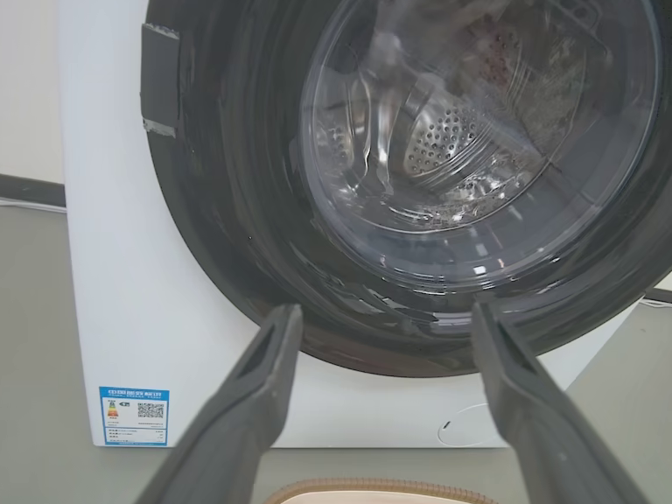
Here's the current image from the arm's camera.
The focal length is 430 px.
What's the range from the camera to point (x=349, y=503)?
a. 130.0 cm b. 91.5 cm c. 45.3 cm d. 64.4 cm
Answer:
c. 45.3 cm
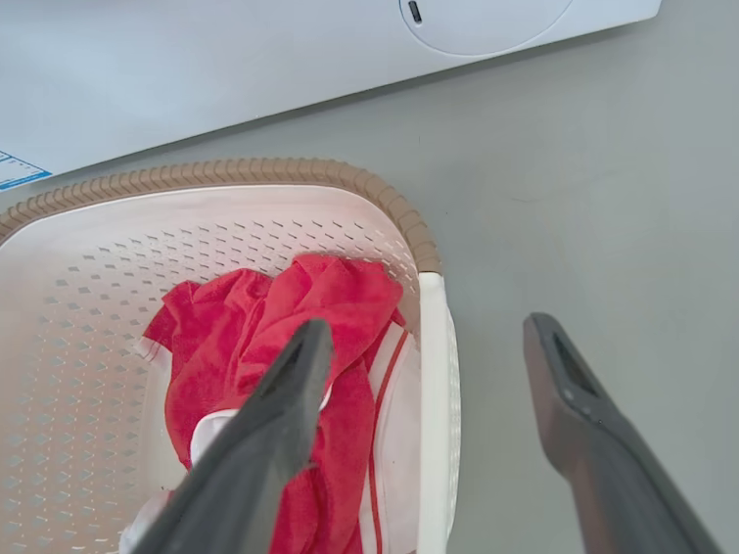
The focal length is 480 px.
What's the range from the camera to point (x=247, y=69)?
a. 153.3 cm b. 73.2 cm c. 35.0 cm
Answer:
c. 35.0 cm
